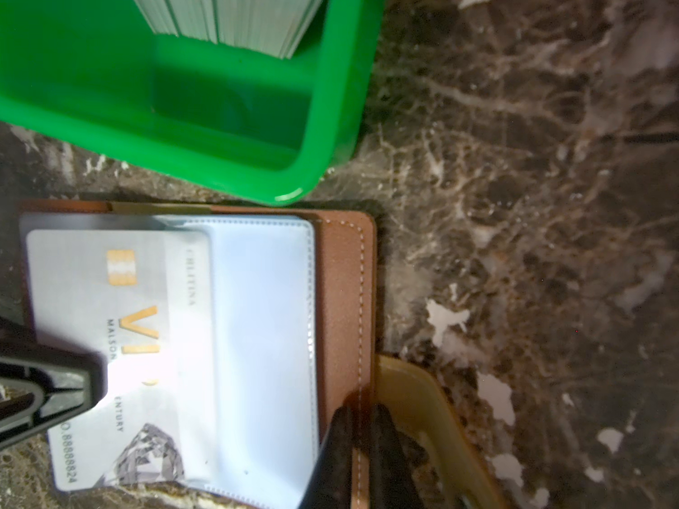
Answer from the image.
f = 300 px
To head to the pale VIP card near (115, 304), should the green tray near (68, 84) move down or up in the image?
down
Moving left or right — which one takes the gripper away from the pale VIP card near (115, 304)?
right
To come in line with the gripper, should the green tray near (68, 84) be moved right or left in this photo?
right
